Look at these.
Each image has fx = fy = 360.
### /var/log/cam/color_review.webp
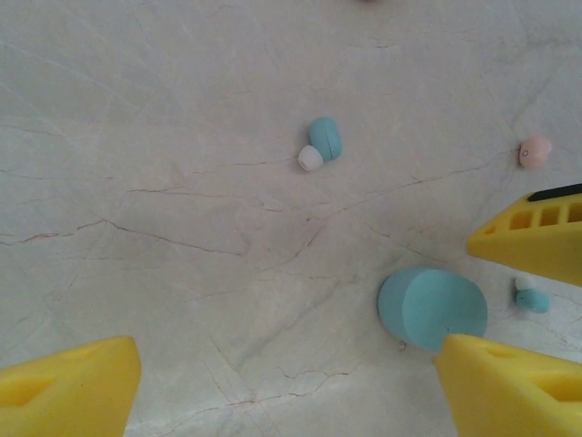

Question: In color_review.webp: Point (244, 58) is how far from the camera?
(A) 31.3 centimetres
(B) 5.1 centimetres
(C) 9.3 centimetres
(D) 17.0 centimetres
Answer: D

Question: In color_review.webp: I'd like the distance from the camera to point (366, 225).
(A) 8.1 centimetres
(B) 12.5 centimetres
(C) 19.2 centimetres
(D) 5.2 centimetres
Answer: C

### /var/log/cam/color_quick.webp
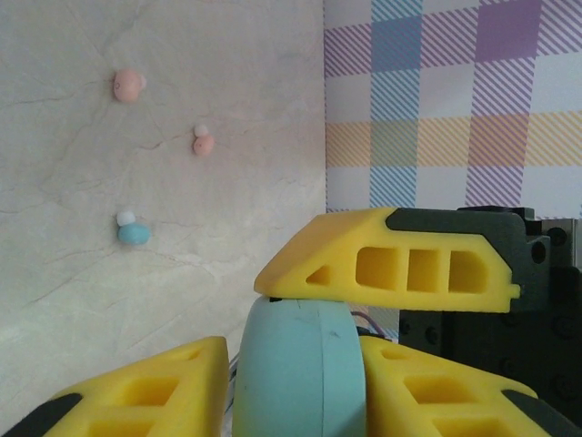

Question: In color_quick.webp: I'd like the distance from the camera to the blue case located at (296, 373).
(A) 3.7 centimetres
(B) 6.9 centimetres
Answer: B

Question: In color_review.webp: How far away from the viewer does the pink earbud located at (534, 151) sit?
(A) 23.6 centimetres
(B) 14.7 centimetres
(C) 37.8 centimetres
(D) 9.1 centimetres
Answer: A

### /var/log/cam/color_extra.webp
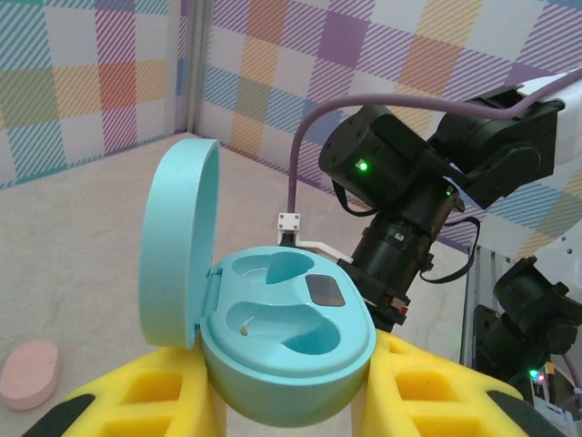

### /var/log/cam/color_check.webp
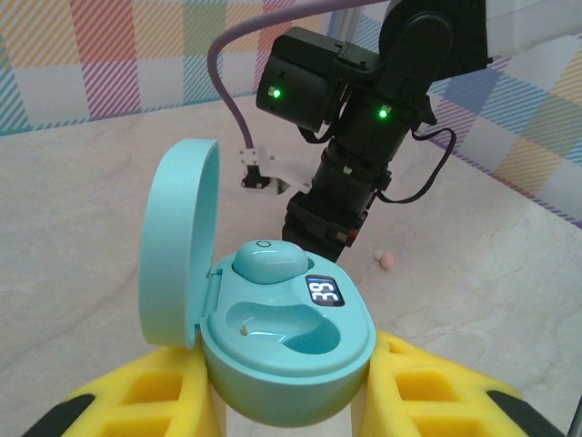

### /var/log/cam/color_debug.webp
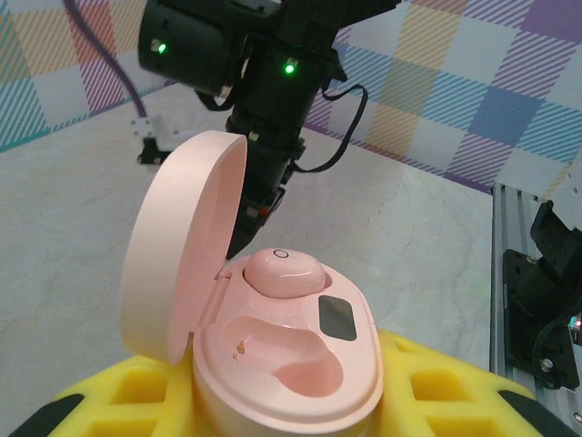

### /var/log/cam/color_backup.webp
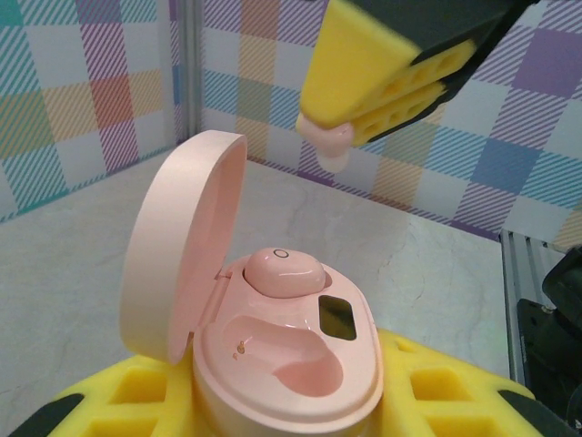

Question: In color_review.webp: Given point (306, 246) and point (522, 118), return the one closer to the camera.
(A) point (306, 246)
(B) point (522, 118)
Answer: A

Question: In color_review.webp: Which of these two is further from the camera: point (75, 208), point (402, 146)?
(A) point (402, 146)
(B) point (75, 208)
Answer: A

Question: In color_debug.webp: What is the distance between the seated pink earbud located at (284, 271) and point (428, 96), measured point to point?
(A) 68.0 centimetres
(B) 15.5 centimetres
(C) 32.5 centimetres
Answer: A

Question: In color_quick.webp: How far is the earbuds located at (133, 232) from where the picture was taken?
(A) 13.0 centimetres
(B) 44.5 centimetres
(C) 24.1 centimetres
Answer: C

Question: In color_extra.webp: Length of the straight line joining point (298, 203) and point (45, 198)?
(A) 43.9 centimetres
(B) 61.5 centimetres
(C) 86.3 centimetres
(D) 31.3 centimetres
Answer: A

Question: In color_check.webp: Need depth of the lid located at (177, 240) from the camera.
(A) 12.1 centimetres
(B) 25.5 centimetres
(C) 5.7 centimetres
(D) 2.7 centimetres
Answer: C

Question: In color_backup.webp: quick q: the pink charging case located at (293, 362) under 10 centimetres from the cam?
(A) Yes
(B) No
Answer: A

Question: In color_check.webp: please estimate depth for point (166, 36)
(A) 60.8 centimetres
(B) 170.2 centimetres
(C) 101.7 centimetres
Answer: A

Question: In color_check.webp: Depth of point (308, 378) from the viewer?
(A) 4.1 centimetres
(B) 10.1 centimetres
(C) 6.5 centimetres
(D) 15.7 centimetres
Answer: C

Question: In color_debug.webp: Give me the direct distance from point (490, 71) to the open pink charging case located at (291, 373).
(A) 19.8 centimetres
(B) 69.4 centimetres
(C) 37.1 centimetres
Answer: B

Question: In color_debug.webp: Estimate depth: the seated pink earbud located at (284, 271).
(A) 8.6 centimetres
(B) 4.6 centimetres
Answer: A

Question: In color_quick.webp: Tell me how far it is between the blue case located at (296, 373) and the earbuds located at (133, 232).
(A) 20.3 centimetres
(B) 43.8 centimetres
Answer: A

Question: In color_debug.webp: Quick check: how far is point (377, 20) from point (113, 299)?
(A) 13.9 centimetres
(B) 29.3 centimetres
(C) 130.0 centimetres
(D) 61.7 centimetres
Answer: D

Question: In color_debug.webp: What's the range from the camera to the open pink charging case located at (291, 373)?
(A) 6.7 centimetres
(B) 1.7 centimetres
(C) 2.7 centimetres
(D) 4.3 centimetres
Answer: A

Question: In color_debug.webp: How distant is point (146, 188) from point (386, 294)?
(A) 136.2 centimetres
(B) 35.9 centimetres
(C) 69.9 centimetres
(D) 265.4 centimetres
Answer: B

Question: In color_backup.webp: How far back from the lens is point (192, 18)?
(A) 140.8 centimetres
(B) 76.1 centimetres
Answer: B

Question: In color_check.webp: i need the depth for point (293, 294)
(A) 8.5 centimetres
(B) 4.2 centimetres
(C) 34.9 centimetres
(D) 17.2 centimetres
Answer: A

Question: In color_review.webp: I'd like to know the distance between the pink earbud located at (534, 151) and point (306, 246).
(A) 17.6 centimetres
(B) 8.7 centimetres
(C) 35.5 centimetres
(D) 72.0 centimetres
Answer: A

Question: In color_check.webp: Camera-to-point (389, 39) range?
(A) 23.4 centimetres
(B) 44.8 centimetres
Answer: A

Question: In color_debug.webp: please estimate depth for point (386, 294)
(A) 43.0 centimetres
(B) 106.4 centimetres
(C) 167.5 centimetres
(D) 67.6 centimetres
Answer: A

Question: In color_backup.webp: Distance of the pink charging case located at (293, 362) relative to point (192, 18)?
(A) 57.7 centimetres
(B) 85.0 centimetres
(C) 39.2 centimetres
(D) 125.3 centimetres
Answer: B

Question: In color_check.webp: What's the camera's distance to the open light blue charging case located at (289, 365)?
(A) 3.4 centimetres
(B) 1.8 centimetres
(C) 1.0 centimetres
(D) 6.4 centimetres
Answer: D

